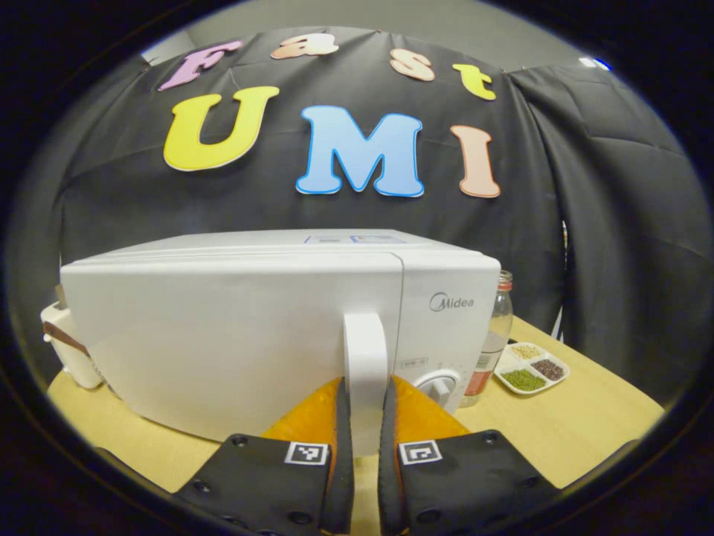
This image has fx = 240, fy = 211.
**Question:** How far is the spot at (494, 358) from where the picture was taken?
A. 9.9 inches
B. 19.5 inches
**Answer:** A

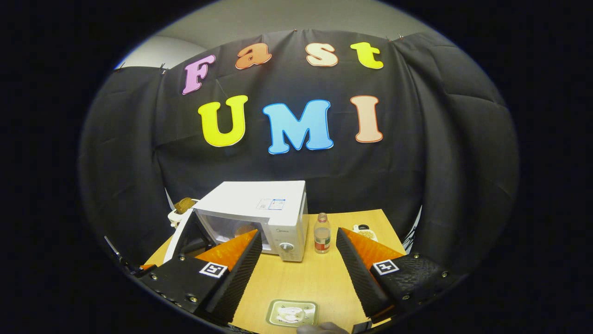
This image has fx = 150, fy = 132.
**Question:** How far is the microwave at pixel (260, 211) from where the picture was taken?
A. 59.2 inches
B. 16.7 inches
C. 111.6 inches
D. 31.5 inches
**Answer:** B

